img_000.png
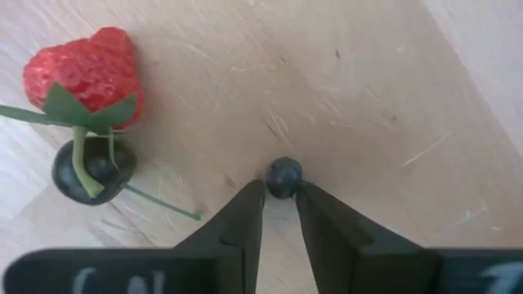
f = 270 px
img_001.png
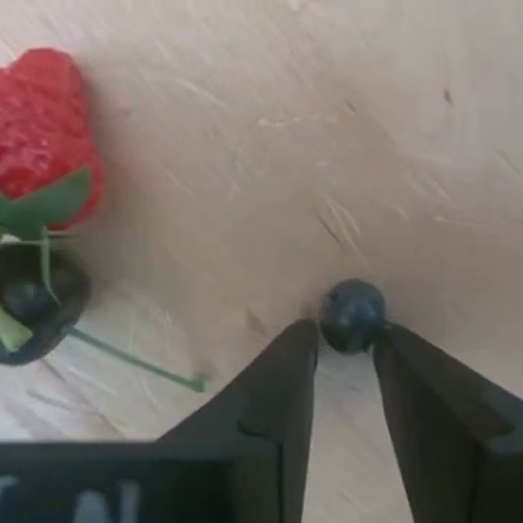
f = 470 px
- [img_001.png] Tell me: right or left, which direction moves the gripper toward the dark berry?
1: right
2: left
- 2: left
